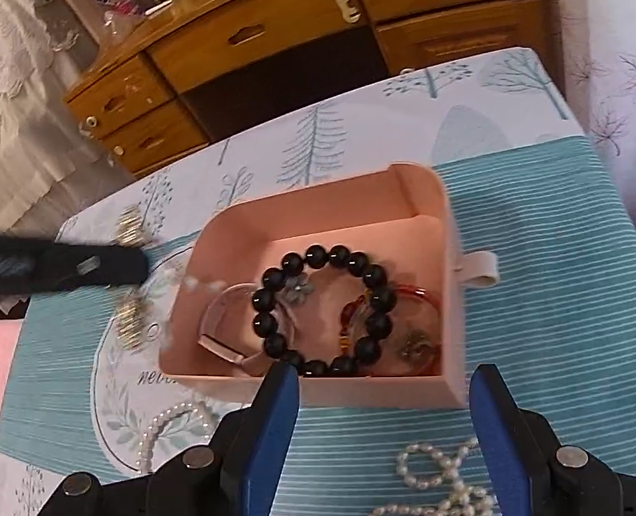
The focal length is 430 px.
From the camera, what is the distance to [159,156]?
1147mm

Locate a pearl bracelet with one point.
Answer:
(169, 428)

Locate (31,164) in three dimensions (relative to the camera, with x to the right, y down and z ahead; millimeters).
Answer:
(-877, -283, 1067)

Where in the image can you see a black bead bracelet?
[322,309]

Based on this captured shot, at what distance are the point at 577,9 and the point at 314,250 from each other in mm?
577

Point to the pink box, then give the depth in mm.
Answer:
(364, 205), 279 mm

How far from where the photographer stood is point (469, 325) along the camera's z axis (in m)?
0.221

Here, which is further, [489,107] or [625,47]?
[625,47]

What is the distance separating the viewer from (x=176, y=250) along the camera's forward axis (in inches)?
15.26

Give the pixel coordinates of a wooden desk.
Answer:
[294,24]

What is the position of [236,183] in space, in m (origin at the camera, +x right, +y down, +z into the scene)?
(-0.079, -0.071, 0.405)

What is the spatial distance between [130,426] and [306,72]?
0.804 m

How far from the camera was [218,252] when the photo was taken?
12.12 inches

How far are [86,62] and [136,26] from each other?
212mm

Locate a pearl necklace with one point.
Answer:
[460, 495]

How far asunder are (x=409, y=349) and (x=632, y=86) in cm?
49.7

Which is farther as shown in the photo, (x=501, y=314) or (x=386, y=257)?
(x=386, y=257)

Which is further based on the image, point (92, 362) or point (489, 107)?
point (92, 362)

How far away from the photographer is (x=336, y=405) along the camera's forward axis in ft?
0.741

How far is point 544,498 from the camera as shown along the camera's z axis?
6.2cm

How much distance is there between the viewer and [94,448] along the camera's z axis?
0.990ft

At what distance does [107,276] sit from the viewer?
0.166 m
